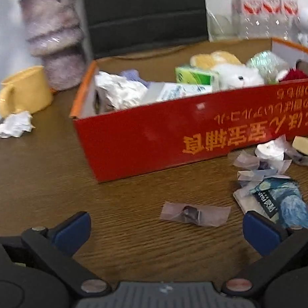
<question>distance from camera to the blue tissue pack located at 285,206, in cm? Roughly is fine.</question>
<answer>It's about 15 cm away.</answer>
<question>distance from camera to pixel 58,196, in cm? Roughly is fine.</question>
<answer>It's about 23 cm away.</answer>
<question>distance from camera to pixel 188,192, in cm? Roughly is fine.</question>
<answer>It's about 21 cm away.</answer>
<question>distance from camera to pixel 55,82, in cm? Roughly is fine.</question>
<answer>It's about 52 cm away.</answer>
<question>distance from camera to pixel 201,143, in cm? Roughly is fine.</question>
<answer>It's about 22 cm away.</answer>
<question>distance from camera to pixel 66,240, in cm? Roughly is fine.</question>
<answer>It's about 11 cm away.</answer>
